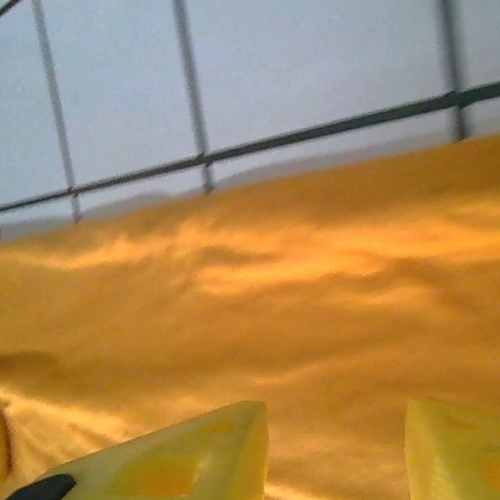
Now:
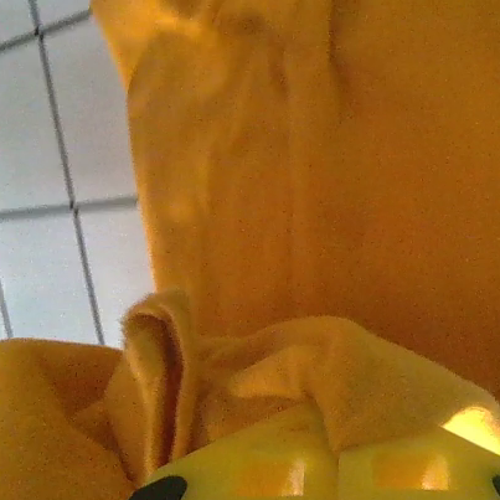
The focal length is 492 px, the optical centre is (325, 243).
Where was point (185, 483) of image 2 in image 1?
on the gripper
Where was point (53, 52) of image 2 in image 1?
out of view
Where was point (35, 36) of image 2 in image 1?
out of view
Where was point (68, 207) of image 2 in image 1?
out of view
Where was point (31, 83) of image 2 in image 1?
out of view
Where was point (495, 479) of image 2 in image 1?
on the gripper
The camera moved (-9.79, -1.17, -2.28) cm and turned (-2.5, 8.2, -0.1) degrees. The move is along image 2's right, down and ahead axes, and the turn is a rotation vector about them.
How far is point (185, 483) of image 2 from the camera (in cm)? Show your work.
Same point in image 1: it moves with the camera, so can't triangulate
Estimated depth ~ 6.5 cm
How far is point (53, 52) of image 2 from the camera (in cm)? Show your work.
Same point in image 1: out of view, so can't triangulate
Estimated depth ~ 27.3 cm
